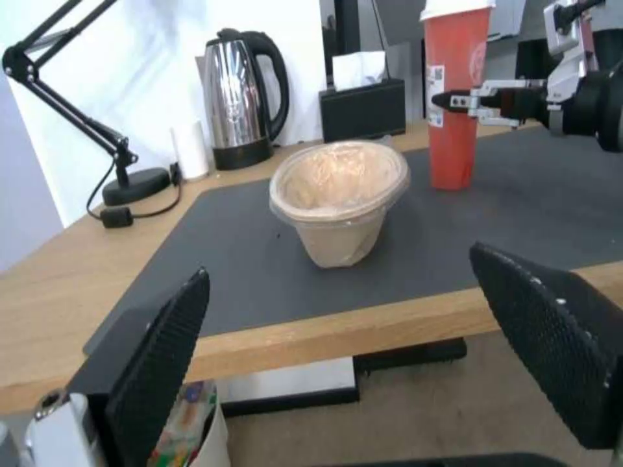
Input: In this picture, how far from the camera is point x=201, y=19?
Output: 80.3 cm
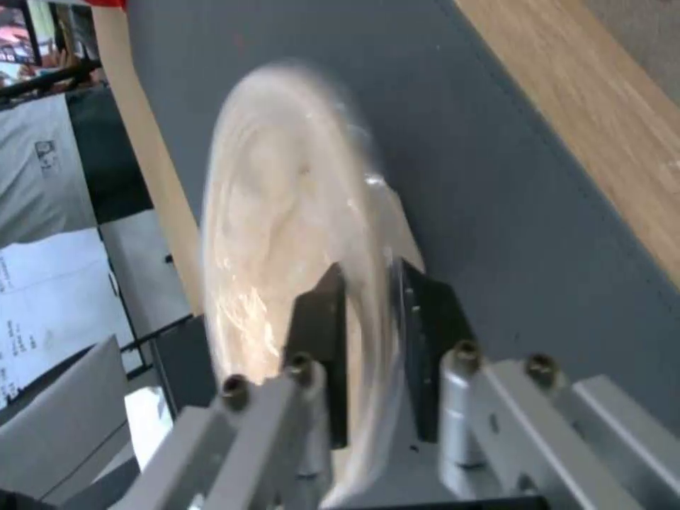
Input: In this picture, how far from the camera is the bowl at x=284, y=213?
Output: 18.0 cm
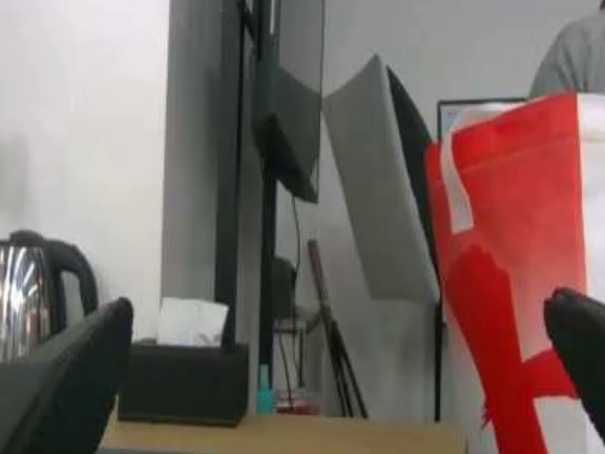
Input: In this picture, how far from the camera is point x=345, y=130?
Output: 206.9 cm
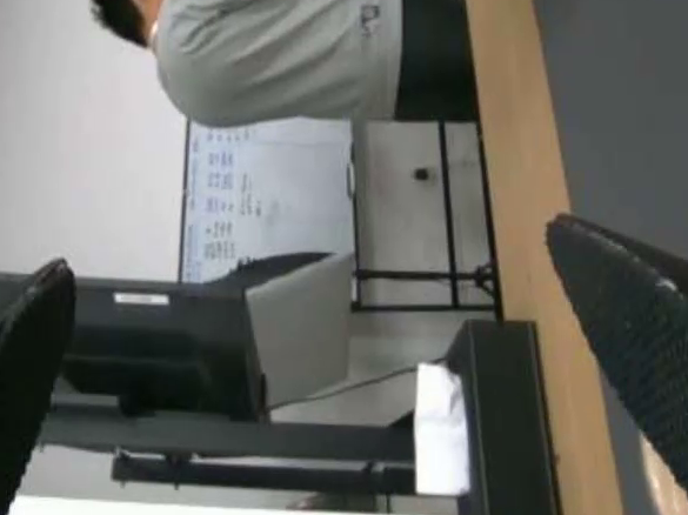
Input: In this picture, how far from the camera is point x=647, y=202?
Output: 56.4 cm
